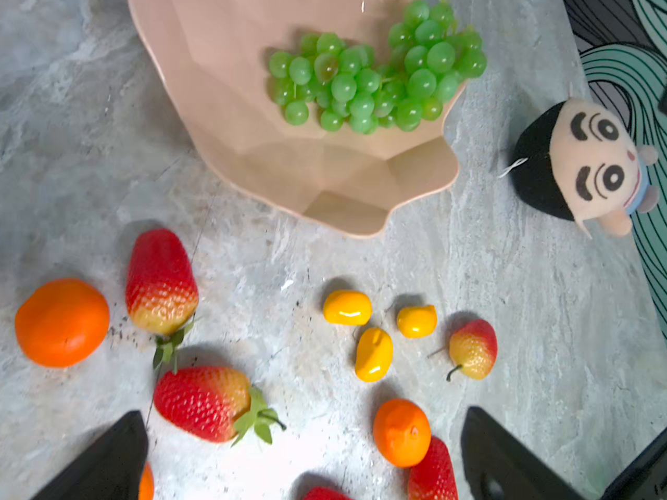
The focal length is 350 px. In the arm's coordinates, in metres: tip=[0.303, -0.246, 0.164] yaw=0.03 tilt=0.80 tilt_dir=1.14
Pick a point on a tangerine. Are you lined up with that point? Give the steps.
Tangerine: pixel (401, 431)
Spot straight below the gripper: (207, 355)
Offset right in the image: about 0.135 m
Offset up in the image: about -0.052 m
Image right, in the arm's axes = (cos(yaw), sin(yaw)) = (cos(0.03), sin(0.03)) = (1.000, 0.030)
Image up, in the arm's axes = (-sin(yaw), cos(yaw)) = (-0.030, 1.000)
Move = offset right * image right + offset up * image up = 0.135 * (1.000, 0.030) + (-0.052) * (-0.030, 1.000) = (0.137, -0.048) m
New position = tip + move = (0.303, -0.246) + (0.137, -0.048) = (0.440, -0.294) m
Length of the move = sqrt(0.137^2 + (-0.048)^2) = 0.145 m
Lined up (within 0.02 m)? 0.145 >= 0.02, so no
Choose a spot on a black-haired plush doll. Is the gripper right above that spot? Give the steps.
Black-haired plush doll: pixel (581, 179)
Spot straight below the gripper: (207, 355)
Offset right in the image: about 0.325 m
Offset up in the image: about 0.139 m
Image right, in the arm's axes = (cos(yaw), sin(yaw)) = (cos(0.03), sin(0.03)) = (1.000, 0.030)
Image up, in the arm's axes = (-sin(yaw), cos(yaw)) = (-0.030, 1.000)
Move = offset right * image right + offset up * image up = 0.325 * (1.000, 0.030) + 0.139 * (-0.030, 1.000) = (0.321, 0.149) m
New position = tip + move = (0.303, -0.246) + (0.321, 0.149) = (0.624, -0.097) m
Length of the move = sqrt(0.321^2 + 0.149^2) = 0.354 m
Lined up (within 0.02 m)? 0.354 >= 0.02, so no
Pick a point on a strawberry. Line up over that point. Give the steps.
Strawberry: pixel (432, 494)
Spot straight below the gripper: (207, 355)
Offset right in the image: about 0.162 m
Offset up in the image: about -0.095 m
Image right, in the arm's axes = (cos(yaw), sin(yaw)) = (cos(0.03), sin(0.03)) = (1.000, 0.030)
Image up, in the arm's axes = (-sin(yaw), cos(yaw)) = (-0.030, 1.000)
Move = offset right * image right + offset up * image up = 0.162 * (1.000, 0.030) + (-0.095) * (-0.030, 1.000) = (0.165, -0.090) m
New position = tip + move = (0.303, -0.246) + (0.165, -0.090) = (0.468, -0.336) m
Length of the move = sqrt(0.165^2 + (-0.090)^2) = 0.188 m
Lined up already (within 0.02 m)? 0.188 >= 0.02, so no
